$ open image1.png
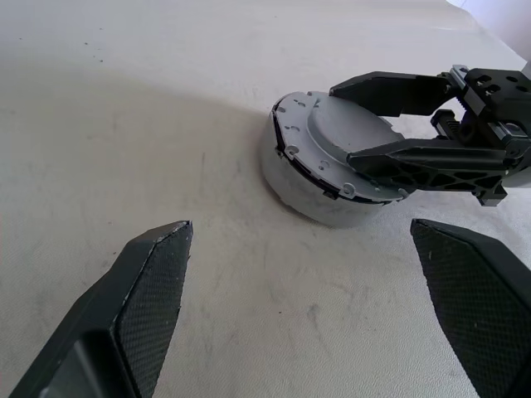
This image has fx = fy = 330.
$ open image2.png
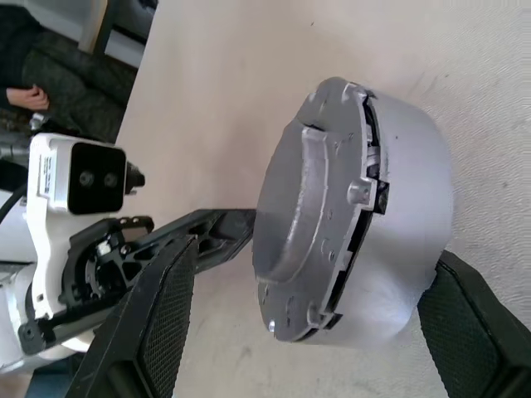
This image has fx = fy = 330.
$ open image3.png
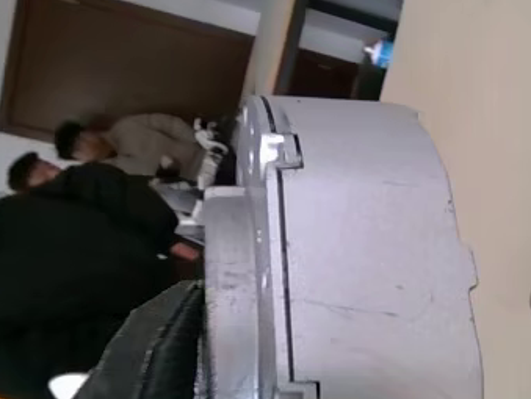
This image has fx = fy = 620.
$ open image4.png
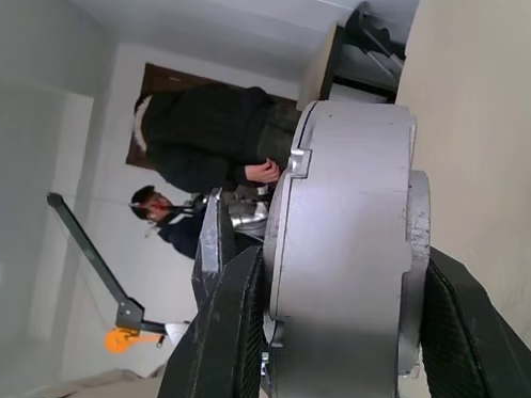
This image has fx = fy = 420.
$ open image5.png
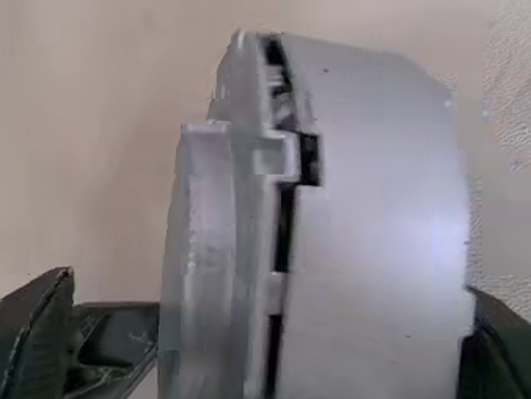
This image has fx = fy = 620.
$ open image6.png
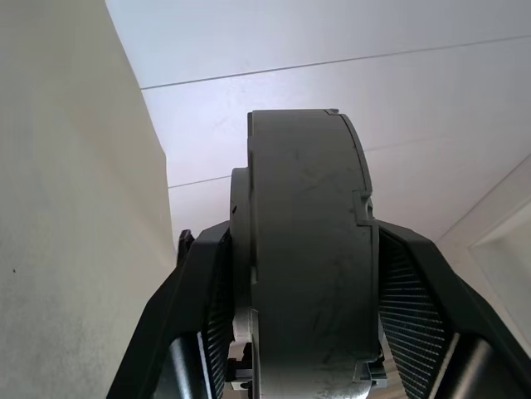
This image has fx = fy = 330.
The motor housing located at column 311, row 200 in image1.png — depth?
Somewhere near 7.0 inches.

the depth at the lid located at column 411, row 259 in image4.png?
Looks like 3.1 inches.

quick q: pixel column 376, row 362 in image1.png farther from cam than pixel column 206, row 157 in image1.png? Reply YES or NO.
NO.

